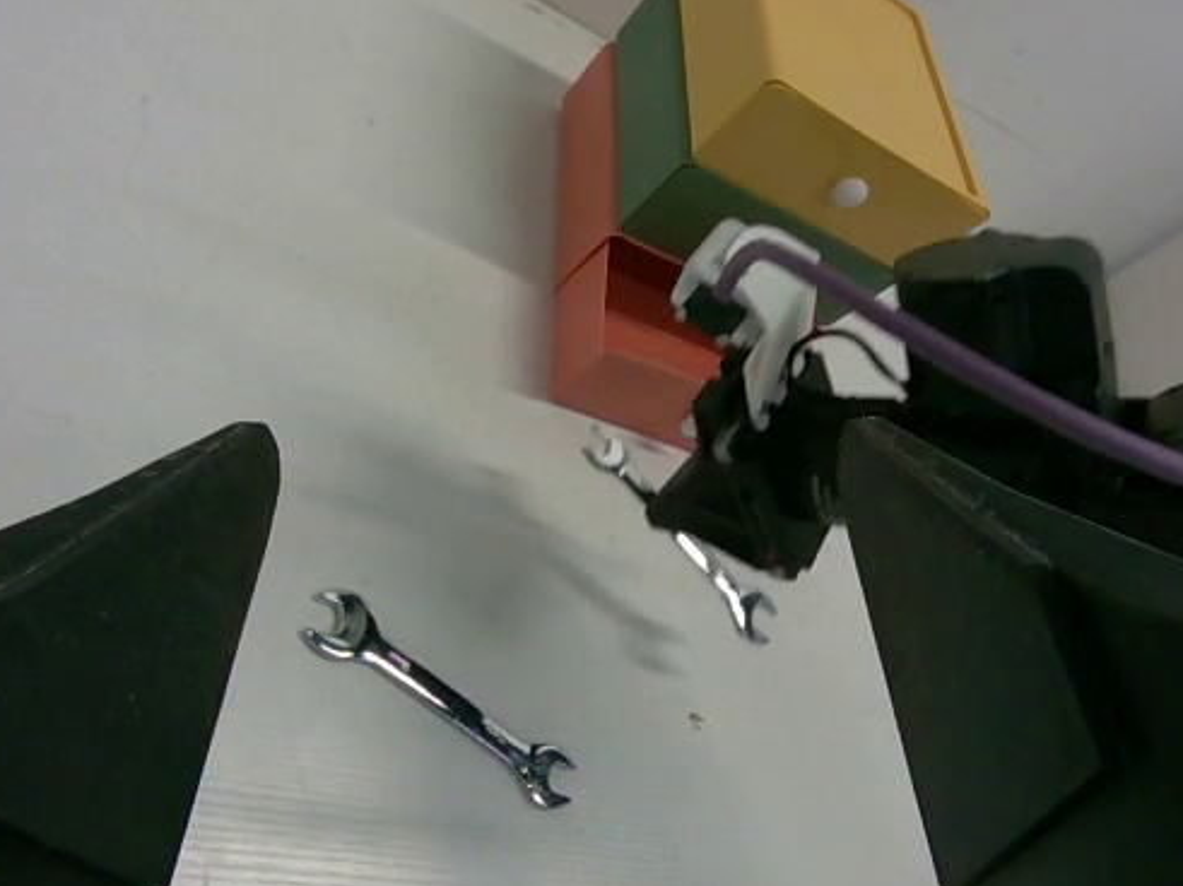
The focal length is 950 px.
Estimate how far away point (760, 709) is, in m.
0.557
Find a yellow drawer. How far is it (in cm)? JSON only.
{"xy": [817, 95], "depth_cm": 51.2}
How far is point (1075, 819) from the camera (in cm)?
7.9
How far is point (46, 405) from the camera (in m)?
0.412
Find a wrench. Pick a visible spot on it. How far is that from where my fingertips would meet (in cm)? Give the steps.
Where the fingertips would meet: pixel (554, 439), depth ≈ 14.9 cm
Wrench: pixel (352, 641), depth ≈ 43.4 cm
Forward = object depth − fingertip depth = 43.4 − 14.9 = 28.5 cm
Right of the fingertips ≈ -10.5 cm
Down from the fingertips ≈ 12.5 cm
Total distance = √(forward² + right² + down²) = √(28.5² + (-10.5)² + 12.5²) = 32.8 cm
